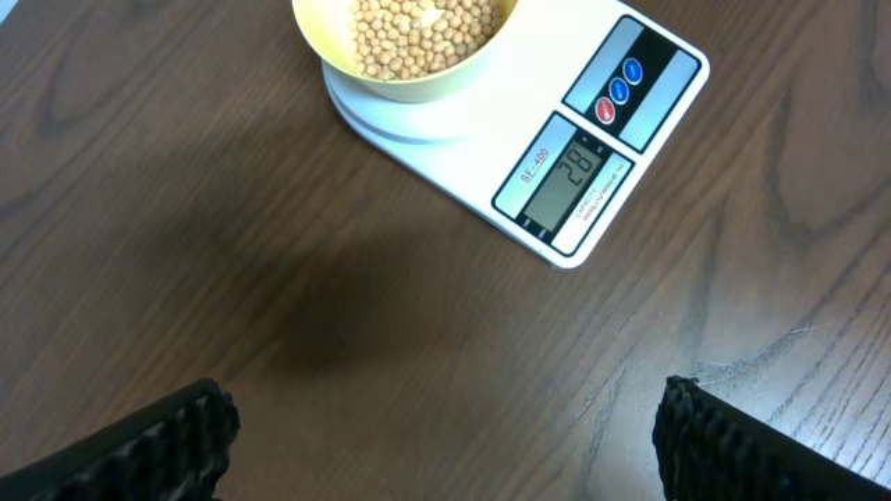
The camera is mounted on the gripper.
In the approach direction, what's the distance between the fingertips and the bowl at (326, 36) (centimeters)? 18.8 centimeters
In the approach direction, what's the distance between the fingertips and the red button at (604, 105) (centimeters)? 20.0 centimeters
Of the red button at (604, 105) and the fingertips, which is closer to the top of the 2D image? the red button at (604, 105)
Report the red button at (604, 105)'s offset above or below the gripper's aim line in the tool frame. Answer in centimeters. 3.3 centimeters up
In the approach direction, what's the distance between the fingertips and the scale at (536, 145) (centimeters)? 18.8 centimeters
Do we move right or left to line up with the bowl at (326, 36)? left
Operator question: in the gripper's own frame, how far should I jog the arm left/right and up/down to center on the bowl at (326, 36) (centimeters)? 6.3 centimeters left / 6.9 centimeters up
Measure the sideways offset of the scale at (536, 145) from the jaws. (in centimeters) 5.1 centimeters right
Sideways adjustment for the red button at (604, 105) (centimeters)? 9.0 centimeters right
